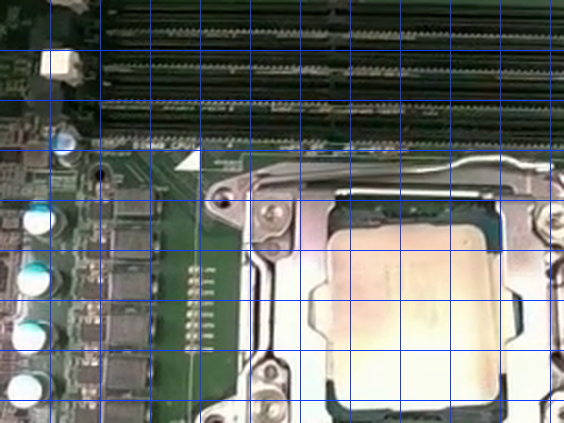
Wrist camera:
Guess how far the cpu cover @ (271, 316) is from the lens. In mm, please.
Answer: 189 mm
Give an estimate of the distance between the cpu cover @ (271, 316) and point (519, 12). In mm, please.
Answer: 102 mm
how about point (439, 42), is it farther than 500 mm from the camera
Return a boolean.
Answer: false
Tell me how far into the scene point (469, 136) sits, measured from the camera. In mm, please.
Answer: 202 mm
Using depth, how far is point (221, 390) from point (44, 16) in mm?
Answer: 109 mm
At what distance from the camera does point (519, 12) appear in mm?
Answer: 207 mm
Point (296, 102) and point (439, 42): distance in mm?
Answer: 41 mm
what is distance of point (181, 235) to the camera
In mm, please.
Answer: 198 mm
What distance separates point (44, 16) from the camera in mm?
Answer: 210 mm
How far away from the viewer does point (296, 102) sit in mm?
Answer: 205 mm
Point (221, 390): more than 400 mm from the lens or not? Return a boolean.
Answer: false
